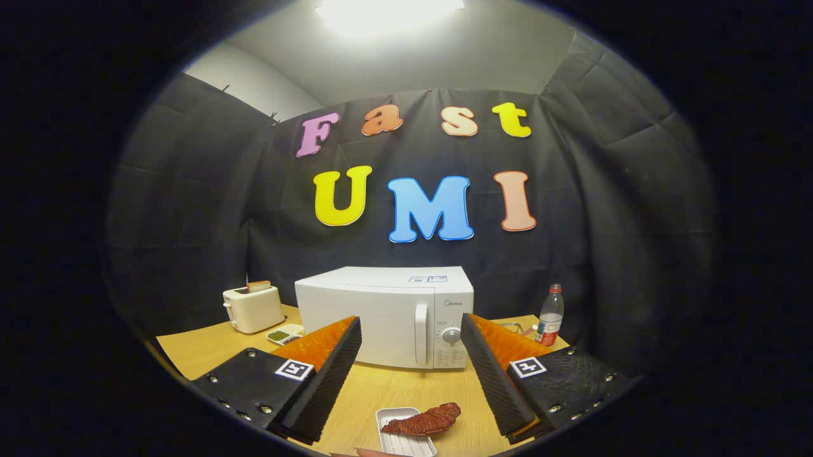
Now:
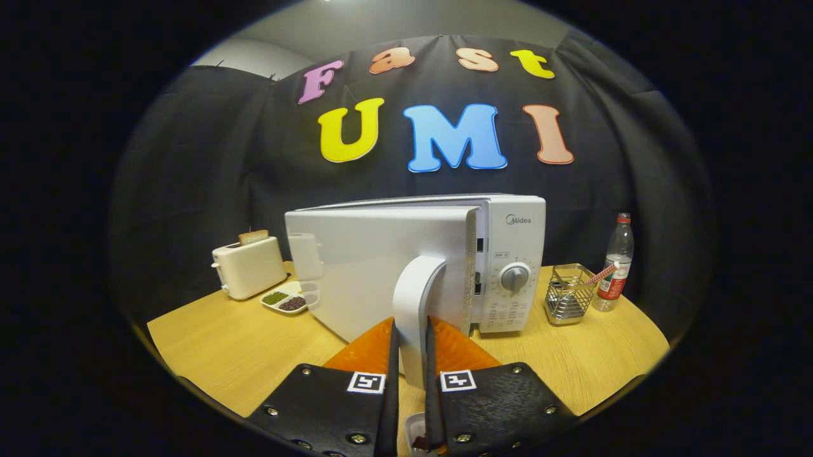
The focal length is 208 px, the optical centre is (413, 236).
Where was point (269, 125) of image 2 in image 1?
[270, 175]
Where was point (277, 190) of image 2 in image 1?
[275, 241]
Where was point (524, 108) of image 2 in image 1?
[496, 176]
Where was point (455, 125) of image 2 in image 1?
[430, 199]
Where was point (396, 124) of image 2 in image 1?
[381, 194]
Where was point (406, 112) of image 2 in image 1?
[390, 184]
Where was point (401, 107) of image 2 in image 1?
[386, 176]
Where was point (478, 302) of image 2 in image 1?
[429, 349]
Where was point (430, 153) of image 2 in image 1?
[408, 225]
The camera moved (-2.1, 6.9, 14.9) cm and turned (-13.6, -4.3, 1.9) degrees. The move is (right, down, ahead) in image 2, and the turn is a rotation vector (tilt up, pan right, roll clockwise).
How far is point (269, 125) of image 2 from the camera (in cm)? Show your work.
Same point in image 1: (270, 175)
Lens distortion: too large to triangulate
Estimated depth: about 74.8 cm
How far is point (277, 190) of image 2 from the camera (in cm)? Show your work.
Same point in image 1: (275, 241)
Lens distortion: too large to triangulate
Estimated depth: about 78.6 cm
